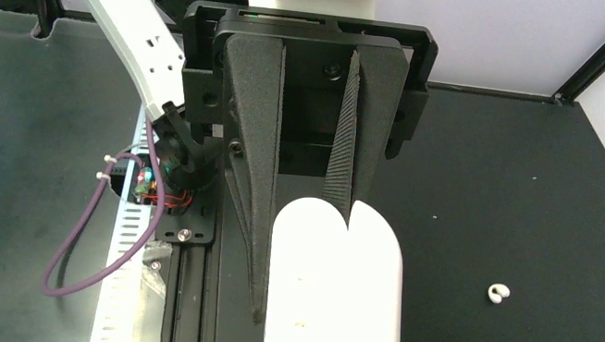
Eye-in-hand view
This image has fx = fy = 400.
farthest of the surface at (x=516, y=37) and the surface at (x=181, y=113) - the surface at (x=516, y=37)
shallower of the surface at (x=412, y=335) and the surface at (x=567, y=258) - the surface at (x=412, y=335)
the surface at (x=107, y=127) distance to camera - 0.561 m
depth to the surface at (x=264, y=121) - 0.137 m
